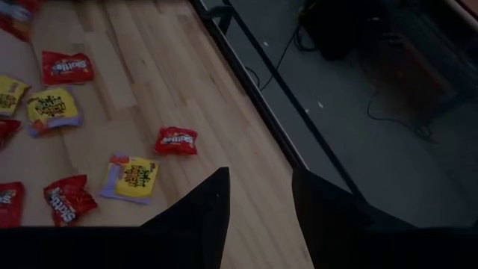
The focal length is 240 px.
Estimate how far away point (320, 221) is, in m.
0.077
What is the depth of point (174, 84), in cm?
54.0
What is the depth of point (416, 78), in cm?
245.3
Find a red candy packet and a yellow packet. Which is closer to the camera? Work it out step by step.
Red candy packet: at (69, 199), depth ≈ 34.9 cm
Yellow packet: at (54, 113), depth ≈ 40.1 cm
Comparison: 34.9 < 40.1
Answer: red candy packet
